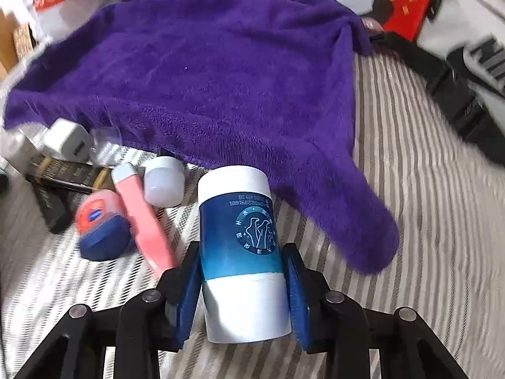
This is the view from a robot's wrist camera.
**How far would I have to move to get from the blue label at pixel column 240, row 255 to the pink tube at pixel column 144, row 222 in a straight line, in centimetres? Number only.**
6

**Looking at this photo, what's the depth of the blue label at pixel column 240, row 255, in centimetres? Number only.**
9

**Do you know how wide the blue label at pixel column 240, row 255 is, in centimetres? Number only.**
3

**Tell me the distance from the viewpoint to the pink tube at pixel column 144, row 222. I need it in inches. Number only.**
5

